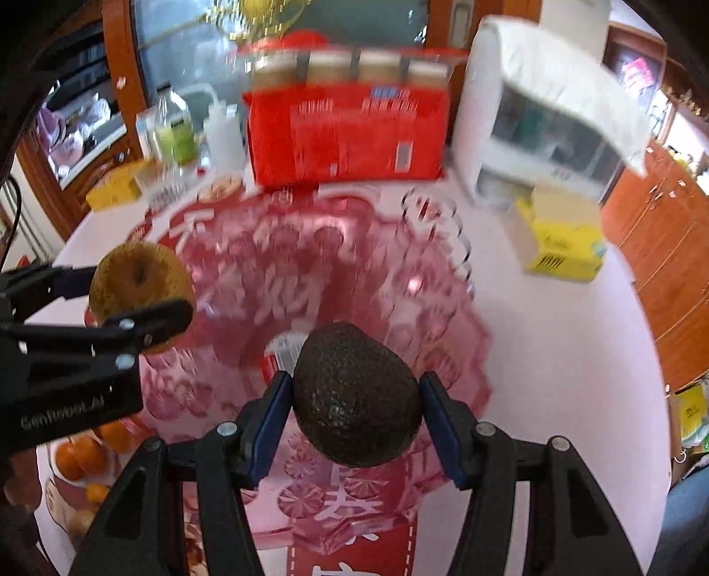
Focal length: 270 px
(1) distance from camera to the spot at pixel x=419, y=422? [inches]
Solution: Depth: 4.0 in.
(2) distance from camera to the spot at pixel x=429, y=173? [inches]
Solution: Depth: 14.6 in.
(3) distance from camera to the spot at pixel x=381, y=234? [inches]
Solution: Depth: 9.2 in.
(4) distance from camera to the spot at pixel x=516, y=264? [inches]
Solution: Depth: 11.8 in.
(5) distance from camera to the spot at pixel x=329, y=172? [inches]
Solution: Depth: 13.7 in.
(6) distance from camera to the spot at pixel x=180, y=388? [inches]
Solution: Depth: 8.1 in.
